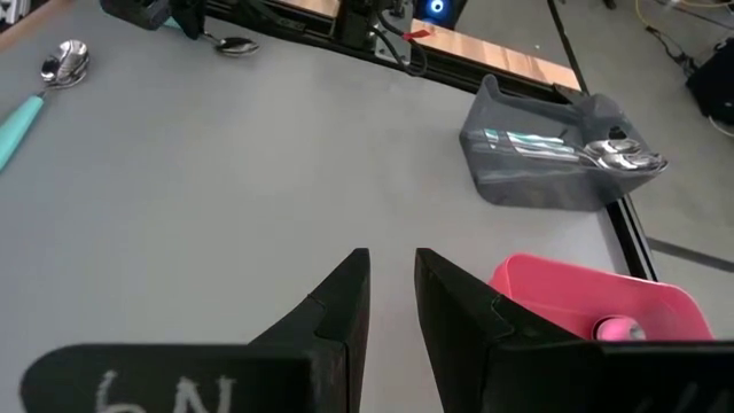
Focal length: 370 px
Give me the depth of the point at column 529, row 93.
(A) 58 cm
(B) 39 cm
A
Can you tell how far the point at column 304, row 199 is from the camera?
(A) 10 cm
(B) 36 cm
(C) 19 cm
B
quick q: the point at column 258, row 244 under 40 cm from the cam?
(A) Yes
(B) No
A
